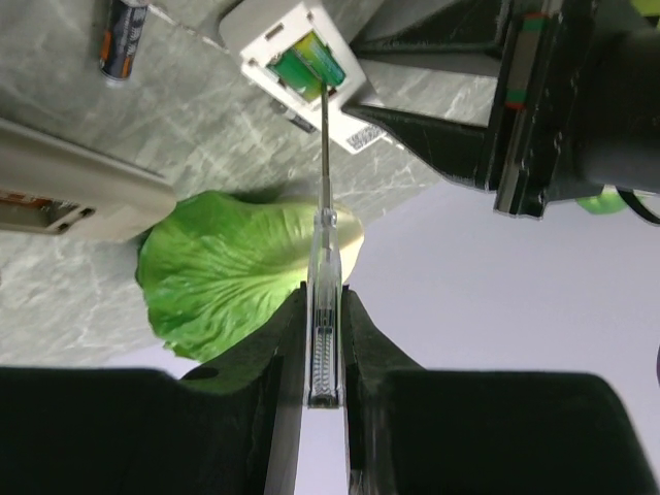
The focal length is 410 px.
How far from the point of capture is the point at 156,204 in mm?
207

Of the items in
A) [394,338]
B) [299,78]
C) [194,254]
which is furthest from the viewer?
[394,338]

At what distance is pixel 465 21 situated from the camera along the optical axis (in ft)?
0.497

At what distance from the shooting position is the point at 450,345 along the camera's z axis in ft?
2.255

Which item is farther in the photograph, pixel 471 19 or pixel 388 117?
pixel 388 117

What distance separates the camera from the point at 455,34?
0.154m

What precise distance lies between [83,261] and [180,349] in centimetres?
8.9

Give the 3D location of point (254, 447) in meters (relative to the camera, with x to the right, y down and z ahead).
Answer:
(-0.012, 0.030, 0.060)

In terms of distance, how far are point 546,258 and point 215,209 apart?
544 millimetres

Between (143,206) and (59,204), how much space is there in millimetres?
38

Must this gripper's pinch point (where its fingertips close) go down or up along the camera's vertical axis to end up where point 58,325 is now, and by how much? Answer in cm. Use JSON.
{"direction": "down", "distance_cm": 5.5}

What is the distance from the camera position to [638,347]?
574 millimetres

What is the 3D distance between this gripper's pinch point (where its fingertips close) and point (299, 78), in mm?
87

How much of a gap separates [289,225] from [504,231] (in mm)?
470

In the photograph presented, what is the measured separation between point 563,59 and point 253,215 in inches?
7.81

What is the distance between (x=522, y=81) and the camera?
0.140 metres

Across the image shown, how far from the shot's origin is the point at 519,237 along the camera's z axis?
2.104 feet

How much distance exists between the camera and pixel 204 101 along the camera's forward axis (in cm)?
17.8

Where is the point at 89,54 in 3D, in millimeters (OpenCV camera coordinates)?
(-79, -61, 128)

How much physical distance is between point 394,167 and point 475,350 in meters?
0.383

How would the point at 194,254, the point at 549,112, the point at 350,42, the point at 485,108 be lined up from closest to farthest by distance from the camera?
the point at 549,112, the point at 350,42, the point at 194,254, the point at 485,108

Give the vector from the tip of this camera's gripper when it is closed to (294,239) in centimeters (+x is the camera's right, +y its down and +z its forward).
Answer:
(-2.5, -2.2, 14.2)

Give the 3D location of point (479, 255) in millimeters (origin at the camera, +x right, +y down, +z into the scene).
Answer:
(233, 16, 668)

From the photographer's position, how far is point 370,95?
20.9 centimetres

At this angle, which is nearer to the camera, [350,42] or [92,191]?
[92,191]

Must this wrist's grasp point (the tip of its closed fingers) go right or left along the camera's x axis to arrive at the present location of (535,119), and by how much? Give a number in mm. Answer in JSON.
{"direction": "right", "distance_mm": 73}
